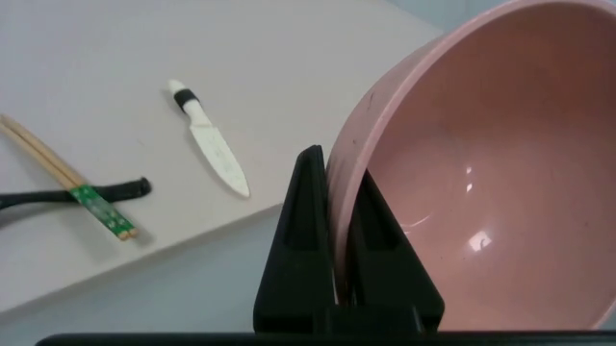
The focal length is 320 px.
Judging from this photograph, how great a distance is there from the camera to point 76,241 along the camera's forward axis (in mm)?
253

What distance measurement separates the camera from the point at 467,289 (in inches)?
6.09

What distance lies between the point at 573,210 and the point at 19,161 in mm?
436

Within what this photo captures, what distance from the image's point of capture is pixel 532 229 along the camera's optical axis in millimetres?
152

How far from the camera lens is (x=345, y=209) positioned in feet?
0.274

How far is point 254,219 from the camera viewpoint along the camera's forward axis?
0.303 meters

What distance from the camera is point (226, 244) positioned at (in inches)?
13.37

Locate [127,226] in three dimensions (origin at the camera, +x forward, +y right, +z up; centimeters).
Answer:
(24.9, -14.2, -4.0)

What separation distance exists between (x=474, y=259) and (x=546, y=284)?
0.101 ft

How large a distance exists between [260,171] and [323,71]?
259 millimetres

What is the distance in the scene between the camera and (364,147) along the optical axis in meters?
0.082

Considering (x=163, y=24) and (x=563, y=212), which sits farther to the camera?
(x=163, y=24)

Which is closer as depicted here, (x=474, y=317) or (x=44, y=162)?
(x=474, y=317)

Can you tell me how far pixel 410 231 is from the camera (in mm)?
158

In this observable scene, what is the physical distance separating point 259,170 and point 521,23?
0.876 feet

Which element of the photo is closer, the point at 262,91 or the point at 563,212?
the point at 563,212

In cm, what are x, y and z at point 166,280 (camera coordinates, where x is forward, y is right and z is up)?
(31.4, -14.1, -10.5)

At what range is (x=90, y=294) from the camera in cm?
27.4

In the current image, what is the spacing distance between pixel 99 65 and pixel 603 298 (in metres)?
0.568

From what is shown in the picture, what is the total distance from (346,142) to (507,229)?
11.3 cm

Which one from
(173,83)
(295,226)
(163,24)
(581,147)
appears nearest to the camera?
(295,226)

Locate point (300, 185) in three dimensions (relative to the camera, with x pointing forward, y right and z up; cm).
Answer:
(9.9, -0.2, -0.3)

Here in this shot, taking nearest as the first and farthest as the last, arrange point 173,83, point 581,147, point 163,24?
1. point 581,147
2. point 173,83
3. point 163,24
